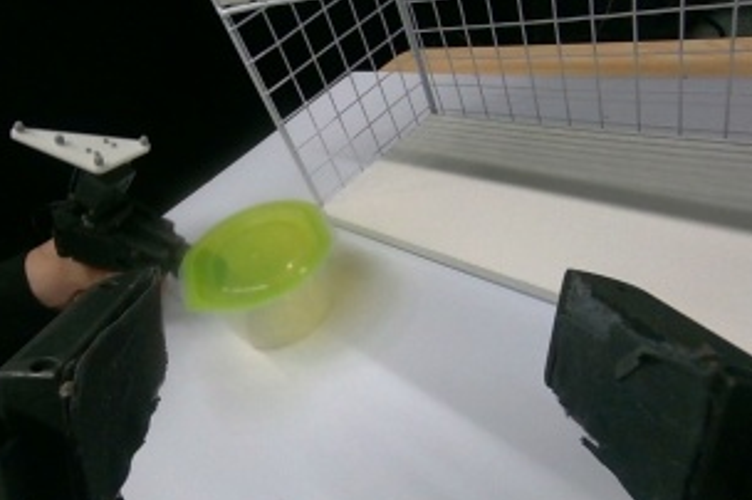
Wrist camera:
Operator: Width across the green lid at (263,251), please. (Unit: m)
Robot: My estimate is 0.106 meters.
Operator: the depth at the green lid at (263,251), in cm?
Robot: Close to 38.3 centimeters.
